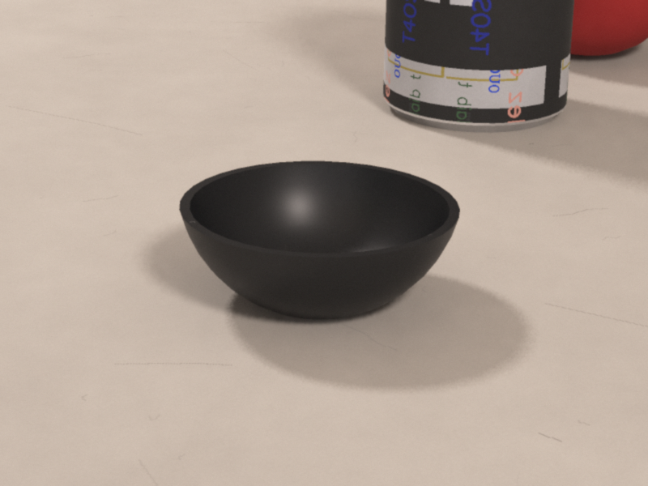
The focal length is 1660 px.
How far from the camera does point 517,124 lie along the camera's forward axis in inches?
25.22

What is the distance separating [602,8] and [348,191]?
9.65 inches

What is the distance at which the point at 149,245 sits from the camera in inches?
20.67

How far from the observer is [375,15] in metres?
0.819

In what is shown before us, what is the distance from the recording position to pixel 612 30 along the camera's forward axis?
0.723 m

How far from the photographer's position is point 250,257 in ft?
1.473

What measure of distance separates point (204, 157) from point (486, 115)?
0.111 metres

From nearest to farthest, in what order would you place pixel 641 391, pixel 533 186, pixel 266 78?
pixel 641 391 < pixel 533 186 < pixel 266 78

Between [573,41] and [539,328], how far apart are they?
28.8cm

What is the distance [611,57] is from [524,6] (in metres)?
0.140

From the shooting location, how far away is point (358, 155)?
61.4 centimetres

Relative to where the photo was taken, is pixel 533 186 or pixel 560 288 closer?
pixel 560 288

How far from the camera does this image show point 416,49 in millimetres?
638

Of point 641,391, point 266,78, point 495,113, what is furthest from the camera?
point 266,78

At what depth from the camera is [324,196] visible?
0.516 metres

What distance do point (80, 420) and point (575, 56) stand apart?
1.325 ft

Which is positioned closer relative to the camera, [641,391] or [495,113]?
[641,391]

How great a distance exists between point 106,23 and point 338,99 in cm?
16.3

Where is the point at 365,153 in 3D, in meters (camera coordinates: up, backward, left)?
(0.033, -0.616, -0.015)

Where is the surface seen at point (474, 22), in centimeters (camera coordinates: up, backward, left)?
(8.3, -62.4, -5.6)

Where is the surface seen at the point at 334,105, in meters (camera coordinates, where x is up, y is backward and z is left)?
(0.056, -0.673, -0.004)

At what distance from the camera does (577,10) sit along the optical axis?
0.718 metres
